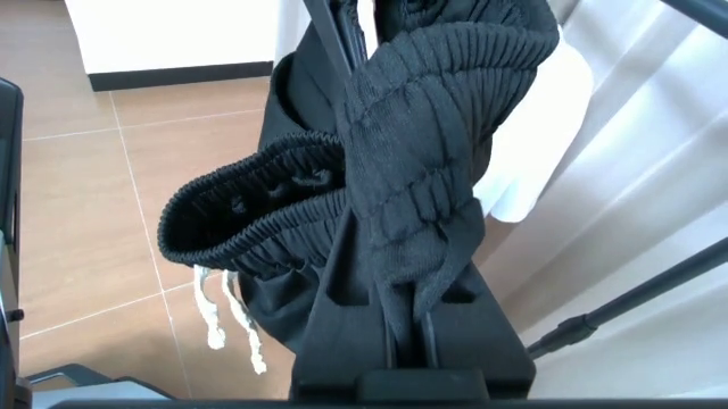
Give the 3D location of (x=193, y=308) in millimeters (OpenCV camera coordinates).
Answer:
(-539, 337, 1167)

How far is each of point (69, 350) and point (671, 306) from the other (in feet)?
4.767

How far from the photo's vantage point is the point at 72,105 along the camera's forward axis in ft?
4.990

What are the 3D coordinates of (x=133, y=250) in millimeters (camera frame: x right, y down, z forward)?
(-770, 160, 1225)

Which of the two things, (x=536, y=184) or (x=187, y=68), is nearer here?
(x=536, y=184)

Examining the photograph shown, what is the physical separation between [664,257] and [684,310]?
5.60 inches

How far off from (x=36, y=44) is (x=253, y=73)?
0.968m

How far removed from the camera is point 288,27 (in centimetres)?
152.1

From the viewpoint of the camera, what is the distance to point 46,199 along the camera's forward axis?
124.1cm

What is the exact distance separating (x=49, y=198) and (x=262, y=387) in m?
0.978

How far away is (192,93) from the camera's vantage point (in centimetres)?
175.7

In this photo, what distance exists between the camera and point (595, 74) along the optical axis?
0.661 metres

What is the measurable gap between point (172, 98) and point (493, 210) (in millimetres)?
1594

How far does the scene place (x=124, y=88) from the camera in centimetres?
167.3

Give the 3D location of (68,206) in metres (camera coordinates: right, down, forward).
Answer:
(-1.013, 0.011, 1.250)

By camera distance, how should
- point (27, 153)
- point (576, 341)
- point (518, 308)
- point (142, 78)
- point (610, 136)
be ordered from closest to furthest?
point (576, 341)
point (610, 136)
point (518, 308)
point (27, 153)
point (142, 78)

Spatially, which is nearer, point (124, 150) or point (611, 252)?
point (611, 252)

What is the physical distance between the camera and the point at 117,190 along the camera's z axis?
1344mm

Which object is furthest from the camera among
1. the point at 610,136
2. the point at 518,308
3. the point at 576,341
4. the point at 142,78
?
the point at 142,78

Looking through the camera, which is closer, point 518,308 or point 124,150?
point 518,308

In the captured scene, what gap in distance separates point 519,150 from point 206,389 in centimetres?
103.8

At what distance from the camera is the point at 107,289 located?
3.690ft

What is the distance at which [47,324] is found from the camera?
1.021 meters
